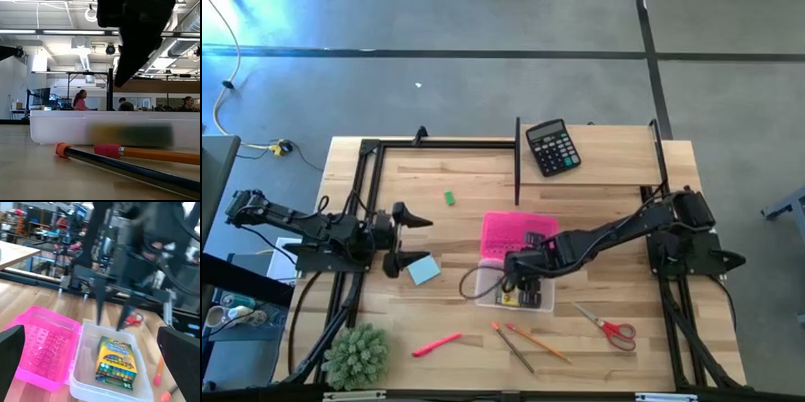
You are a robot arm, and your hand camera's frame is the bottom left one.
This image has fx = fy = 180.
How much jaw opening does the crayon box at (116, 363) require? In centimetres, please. about 7.5 cm
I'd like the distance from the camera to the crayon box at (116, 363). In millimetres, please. about 337 mm
